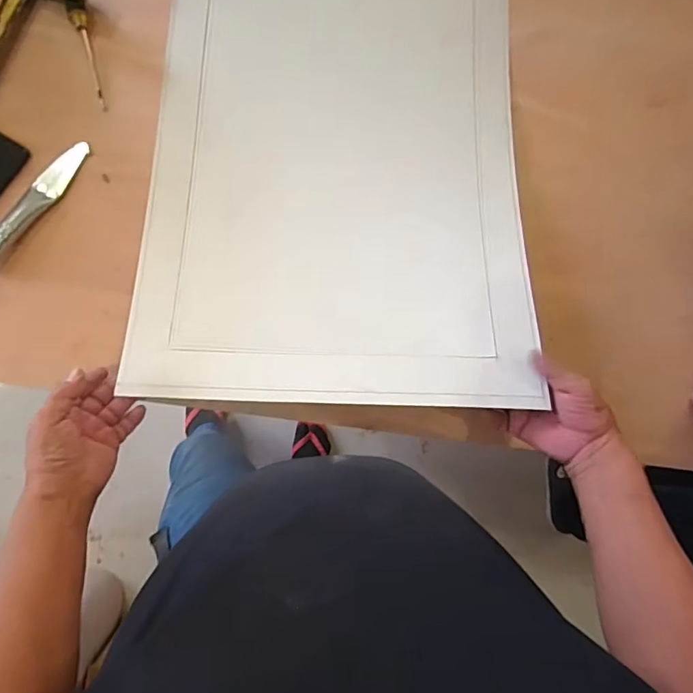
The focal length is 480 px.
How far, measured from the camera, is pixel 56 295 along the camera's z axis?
57.6 cm

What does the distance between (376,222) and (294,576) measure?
46.3 centimetres

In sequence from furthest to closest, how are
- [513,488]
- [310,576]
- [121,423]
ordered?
1. [513,488]
2. [121,423]
3. [310,576]

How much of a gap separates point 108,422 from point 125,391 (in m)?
0.038

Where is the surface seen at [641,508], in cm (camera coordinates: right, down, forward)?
(27.2, 14.8, 46.8)

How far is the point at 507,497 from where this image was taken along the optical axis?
52.45 inches

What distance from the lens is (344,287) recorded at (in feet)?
2.068

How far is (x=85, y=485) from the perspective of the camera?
0.472 metres

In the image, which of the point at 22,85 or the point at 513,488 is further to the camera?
the point at 513,488

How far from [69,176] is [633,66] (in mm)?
850

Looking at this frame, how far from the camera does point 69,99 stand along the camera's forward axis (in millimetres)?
591

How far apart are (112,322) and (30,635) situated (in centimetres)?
32.0

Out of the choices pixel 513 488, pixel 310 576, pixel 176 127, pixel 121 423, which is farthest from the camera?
pixel 513 488

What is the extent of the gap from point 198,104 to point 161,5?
155 millimetres

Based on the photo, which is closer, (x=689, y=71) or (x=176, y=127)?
(x=176, y=127)

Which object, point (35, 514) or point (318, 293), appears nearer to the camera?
point (35, 514)

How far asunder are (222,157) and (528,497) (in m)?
1.116

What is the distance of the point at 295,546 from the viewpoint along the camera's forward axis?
29.0 centimetres

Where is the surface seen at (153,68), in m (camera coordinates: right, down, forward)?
(-0.262, -0.375, 0.614)

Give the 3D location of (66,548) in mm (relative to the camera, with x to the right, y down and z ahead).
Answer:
(-251, 179, 436)

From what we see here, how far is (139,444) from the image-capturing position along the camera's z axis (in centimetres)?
132.2

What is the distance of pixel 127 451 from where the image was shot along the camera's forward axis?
4.292ft

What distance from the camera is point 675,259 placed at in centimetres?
75.0
